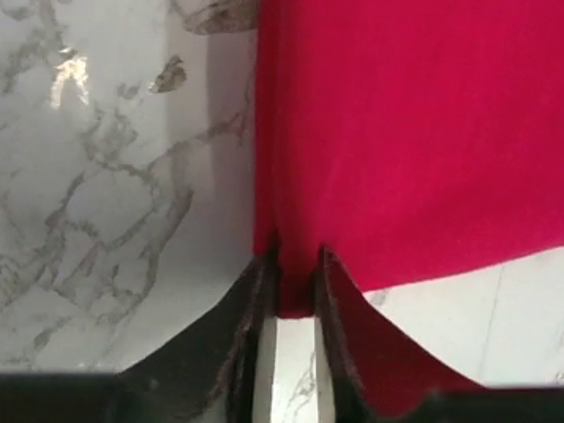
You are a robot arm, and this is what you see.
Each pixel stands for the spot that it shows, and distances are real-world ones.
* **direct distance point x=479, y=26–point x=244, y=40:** 2.7 inches
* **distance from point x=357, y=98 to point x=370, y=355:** 2.9 inches
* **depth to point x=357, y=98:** 5.6 inches
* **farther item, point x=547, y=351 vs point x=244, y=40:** Point x=547, y=351
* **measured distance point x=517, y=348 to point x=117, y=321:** 6.6 inches
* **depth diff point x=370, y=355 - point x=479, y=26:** -3.0 inches
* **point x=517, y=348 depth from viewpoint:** 9.5 inches
